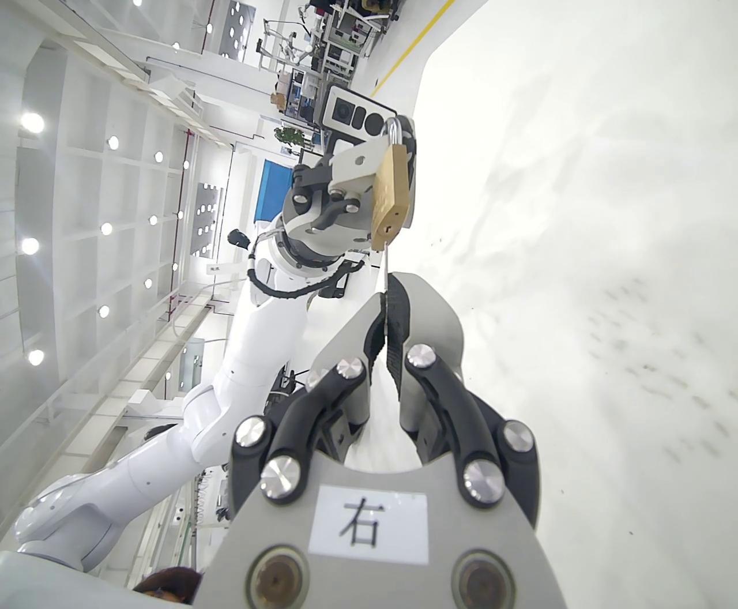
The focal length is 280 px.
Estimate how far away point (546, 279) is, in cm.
22.7
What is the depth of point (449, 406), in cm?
7.2
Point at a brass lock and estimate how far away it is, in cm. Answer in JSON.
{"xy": [391, 187], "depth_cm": 12.2}
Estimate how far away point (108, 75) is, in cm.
318.4
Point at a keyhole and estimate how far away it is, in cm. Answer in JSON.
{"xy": [391, 226], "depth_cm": 13.2}
